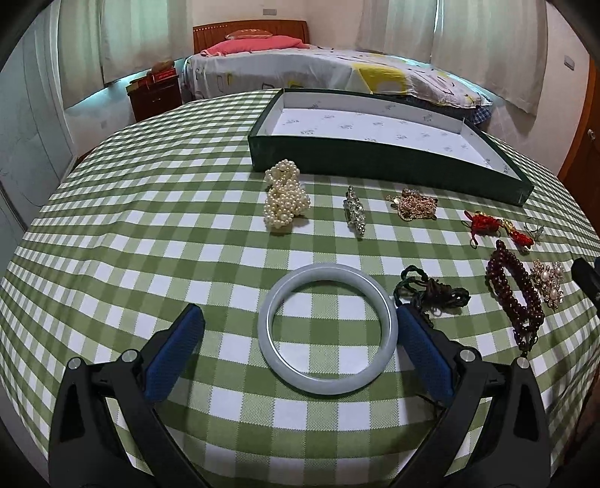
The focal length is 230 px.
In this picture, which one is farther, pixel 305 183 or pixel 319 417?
pixel 305 183

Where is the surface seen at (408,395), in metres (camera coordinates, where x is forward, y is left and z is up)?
(0.083, -0.052, -0.073)

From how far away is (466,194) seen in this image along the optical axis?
0.622 ft

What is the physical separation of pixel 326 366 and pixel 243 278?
66 mm

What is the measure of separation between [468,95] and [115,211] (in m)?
1.554

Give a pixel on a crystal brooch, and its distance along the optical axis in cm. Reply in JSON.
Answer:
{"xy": [354, 212], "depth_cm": 15.3}

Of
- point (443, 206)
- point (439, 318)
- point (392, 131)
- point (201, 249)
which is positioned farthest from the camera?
point (392, 131)

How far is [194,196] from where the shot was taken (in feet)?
0.582

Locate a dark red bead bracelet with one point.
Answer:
(513, 289)

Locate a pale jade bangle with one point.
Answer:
(327,328)

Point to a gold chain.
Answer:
(414, 204)

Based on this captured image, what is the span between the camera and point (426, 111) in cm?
30.0

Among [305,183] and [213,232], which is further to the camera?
[305,183]

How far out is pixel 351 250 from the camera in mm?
142

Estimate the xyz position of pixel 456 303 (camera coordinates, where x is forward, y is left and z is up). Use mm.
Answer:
(107, -90, -35)

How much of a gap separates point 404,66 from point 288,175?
128.5 cm

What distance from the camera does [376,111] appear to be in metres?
0.317

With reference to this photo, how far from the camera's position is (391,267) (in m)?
0.133

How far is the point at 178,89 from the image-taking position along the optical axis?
1440mm

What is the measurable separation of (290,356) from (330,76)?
63.5 cm

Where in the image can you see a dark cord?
(431, 292)

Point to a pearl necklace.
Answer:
(285, 199)

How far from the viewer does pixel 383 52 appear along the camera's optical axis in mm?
1367
